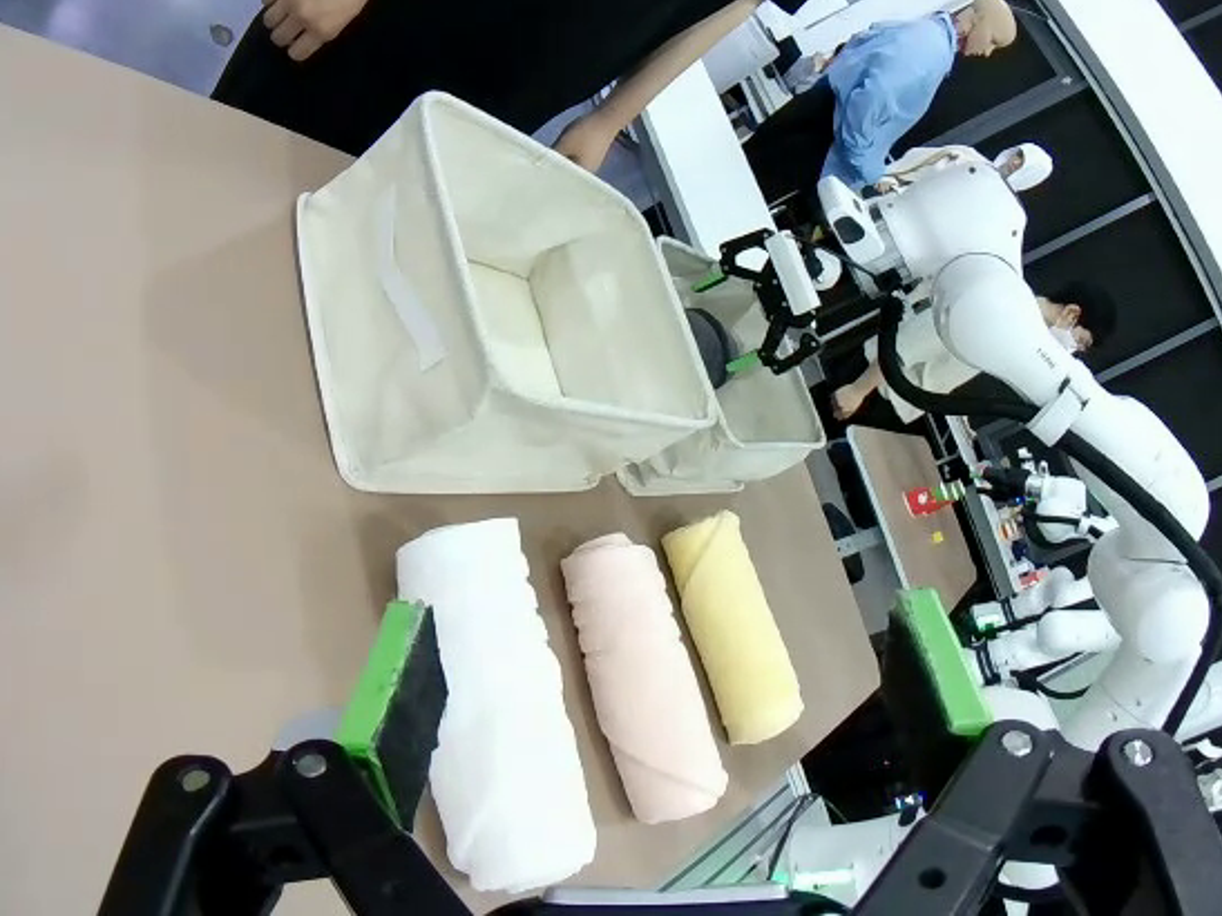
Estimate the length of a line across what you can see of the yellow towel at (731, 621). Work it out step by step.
Physical size ≈ 20.7 cm
Endpoints: (695, 524), (773, 736)
Size in pixels = sqrt((773 - 695)^2 + (736 - 524)^2) = 226 px
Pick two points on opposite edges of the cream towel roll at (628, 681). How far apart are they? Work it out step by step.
Physical size ≈ 7.6 cm
Endpoints: (592, 694), (691, 661)
Size in pixels = sqrt((691 - 592)^2 + (694 - 661)^2) = 104 px
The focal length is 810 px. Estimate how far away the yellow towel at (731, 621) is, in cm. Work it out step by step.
Distance from the camera = focal length * physical size / size in pixels = 810 * 20.7 / 226 = 74.2 cm
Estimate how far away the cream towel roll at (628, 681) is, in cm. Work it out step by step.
Distance from the camera = focal length * physical size / size in pixels = 810 * 7.6 / 104 = 59.2 cm
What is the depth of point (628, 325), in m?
0.688
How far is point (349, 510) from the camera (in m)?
0.458
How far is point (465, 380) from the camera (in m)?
0.429
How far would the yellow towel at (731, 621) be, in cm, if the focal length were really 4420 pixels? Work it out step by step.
Distance from the camera = focal length * physical size / size in pixels = 4420 * 20.7 / 226 = 404.8 cm
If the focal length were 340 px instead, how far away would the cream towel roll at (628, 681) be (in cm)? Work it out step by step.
Distance from the camera = focal length * physical size / size in pixels = 340 * 7.6 / 104 = 24.8 cm
